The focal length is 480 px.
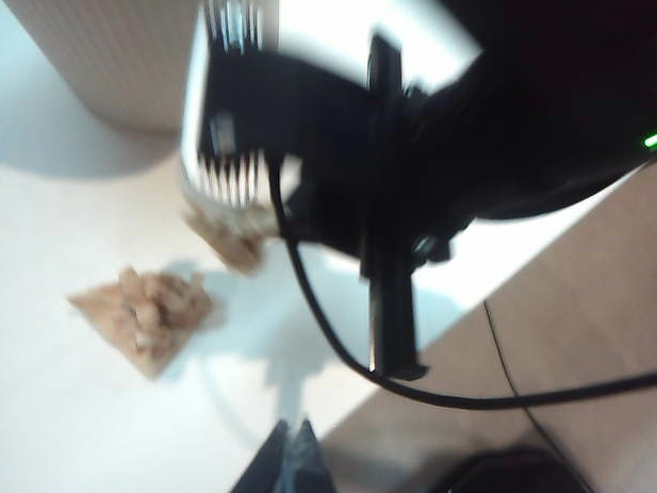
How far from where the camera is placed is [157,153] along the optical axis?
0.410 metres

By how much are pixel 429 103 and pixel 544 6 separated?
73 millimetres

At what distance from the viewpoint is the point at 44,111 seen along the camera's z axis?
420mm

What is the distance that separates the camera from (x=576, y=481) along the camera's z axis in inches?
36.35

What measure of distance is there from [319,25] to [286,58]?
347mm

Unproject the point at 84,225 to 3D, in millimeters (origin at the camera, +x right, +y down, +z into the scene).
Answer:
(-189, -17, 383)

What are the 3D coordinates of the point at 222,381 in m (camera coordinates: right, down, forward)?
(-0.075, 0.095, 0.343)

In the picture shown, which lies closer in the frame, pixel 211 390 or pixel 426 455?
pixel 211 390

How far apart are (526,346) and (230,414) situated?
95.5 centimetres

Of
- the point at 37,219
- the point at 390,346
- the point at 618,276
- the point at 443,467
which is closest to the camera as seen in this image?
the point at 390,346

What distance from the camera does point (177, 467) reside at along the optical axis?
0.321 m

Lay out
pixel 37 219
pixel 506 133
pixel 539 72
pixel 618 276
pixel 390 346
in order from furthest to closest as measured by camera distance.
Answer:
1. pixel 618 276
2. pixel 37 219
3. pixel 390 346
4. pixel 506 133
5. pixel 539 72

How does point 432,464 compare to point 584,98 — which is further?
point 432,464

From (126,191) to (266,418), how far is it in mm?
212

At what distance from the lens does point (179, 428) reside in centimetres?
33.0

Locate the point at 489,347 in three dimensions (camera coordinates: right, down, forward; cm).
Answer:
(37.3, 23.5, 111.5)

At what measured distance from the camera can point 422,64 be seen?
1.506 feet

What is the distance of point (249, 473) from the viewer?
3.21 inches

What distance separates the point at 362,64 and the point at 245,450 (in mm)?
346

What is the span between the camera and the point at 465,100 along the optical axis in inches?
6.51

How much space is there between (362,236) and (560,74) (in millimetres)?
99

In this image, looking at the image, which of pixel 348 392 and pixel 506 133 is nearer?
pixel 506 133

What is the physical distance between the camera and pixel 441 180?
17.8 cm
